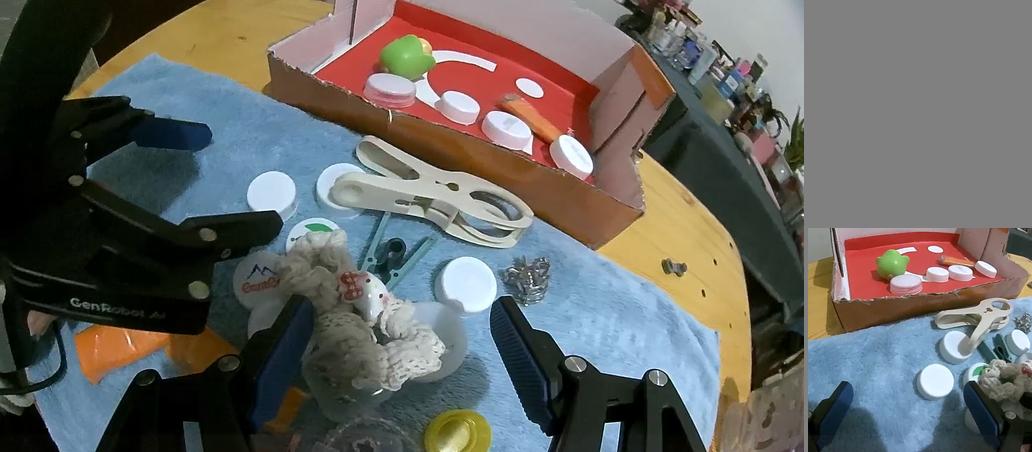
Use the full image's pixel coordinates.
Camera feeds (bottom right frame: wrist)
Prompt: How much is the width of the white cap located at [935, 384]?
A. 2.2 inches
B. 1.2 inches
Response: B

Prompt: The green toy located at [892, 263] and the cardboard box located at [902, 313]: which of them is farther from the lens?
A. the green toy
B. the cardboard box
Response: A

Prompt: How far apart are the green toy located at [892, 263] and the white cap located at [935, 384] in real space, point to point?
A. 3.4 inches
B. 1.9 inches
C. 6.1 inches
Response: C

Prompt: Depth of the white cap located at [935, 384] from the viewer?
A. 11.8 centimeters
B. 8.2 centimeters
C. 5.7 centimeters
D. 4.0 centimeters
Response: A

